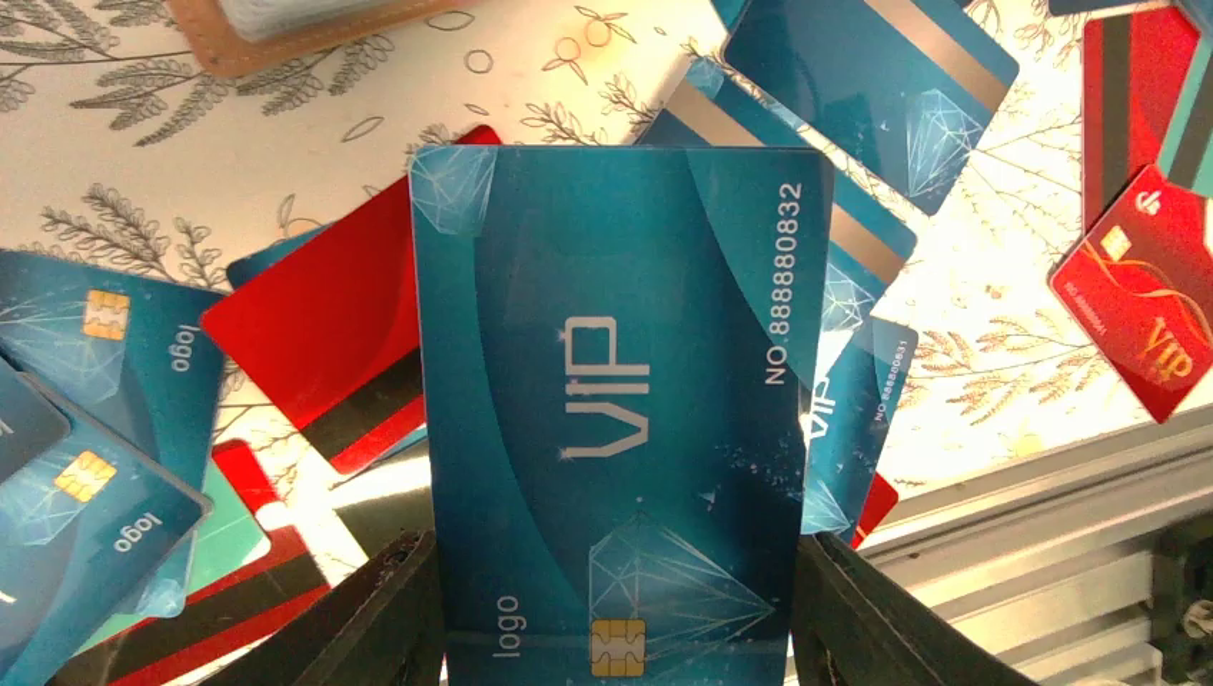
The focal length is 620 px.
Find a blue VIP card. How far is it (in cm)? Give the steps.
Location: (621, 279)
Edges: (427, 415), (796, 418)
Apparent size = √((796 − 427)² + (418 − 415)²) = 369 px
Physical size ≈ 5.2 cm
Distance from the camera = focal length × physical size ÷ apparent size = 620 × 5.2 ÷ 369 = 8.7 cm
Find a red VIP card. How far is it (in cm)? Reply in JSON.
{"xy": [313, 327], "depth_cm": 15.4}
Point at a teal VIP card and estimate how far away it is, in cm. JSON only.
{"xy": [853, 399], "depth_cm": 19.5}
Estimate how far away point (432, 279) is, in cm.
8.2
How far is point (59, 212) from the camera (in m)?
0.14
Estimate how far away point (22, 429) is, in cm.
14.2
